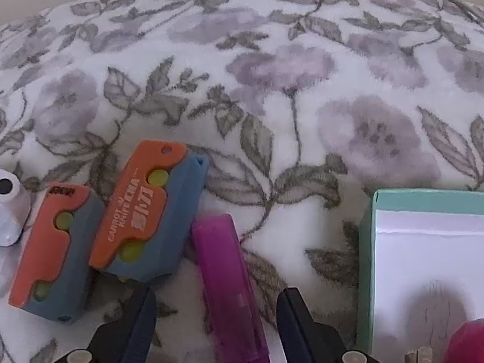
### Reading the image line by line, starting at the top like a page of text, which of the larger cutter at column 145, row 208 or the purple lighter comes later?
the purple lighter

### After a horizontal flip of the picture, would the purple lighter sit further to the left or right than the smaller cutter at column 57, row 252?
left

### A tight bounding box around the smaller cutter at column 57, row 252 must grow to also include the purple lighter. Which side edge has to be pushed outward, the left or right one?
right

